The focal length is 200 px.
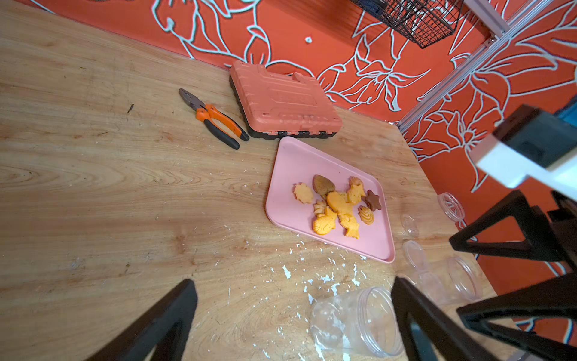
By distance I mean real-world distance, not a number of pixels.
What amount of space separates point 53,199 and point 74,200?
0.76 inches

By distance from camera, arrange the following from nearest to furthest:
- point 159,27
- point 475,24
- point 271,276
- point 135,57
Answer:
point 271,276, point 135,57, point 159,27, point 475,24

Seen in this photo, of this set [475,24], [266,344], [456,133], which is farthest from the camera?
[456,133]

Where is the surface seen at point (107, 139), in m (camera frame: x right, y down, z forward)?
(-0.286, -0.051, 0.312)

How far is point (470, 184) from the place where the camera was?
2.286 feet

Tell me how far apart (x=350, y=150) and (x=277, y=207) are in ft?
1.051

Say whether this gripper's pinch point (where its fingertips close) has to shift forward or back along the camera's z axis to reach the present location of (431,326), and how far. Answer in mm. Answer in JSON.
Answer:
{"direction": "back", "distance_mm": 28}

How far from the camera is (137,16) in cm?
43.5

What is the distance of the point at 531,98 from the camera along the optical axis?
583 mm

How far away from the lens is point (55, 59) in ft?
1.121

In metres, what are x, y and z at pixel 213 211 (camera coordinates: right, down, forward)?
(-0.127, 0.055, 0.326)

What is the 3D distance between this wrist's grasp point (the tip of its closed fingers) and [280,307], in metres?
0.240

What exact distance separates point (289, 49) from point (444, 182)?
0.716 meters

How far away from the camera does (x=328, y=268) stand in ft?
1.192

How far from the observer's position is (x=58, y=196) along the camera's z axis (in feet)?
0.823

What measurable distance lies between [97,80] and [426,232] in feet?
2.596

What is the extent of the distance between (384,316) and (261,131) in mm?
385

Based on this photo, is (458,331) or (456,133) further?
(456,133)

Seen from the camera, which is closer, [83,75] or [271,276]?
[271,276]

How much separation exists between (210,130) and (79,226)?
231 mm

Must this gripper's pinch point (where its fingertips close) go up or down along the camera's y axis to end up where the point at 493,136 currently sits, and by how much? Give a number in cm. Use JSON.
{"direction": "up", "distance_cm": 8.2}

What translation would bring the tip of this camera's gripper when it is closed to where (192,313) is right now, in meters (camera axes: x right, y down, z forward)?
(-0.047, 0.011, 0.000)

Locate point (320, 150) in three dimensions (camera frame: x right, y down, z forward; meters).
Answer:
(0.071, -0.056, 0.507)

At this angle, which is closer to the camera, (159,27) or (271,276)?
(271,276)

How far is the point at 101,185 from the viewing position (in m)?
0.276

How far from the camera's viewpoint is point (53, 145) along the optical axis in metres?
0.276

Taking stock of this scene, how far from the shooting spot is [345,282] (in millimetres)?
362
